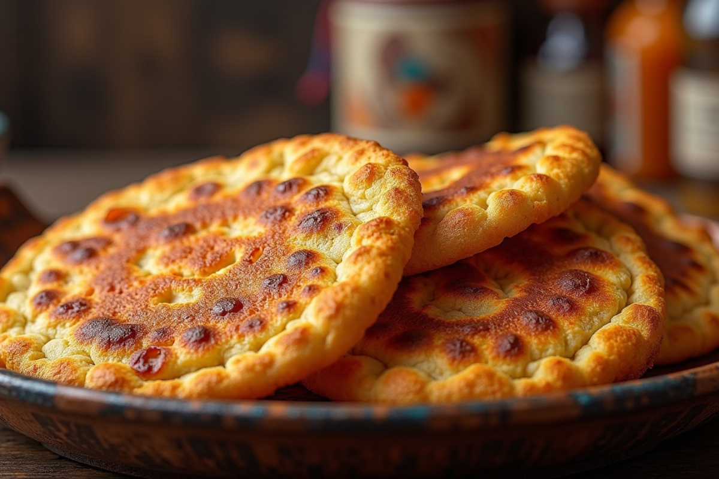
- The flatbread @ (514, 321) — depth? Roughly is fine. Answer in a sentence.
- In camera coordinates, the flatbread @ (514, 321) has a depth of 45 cm.
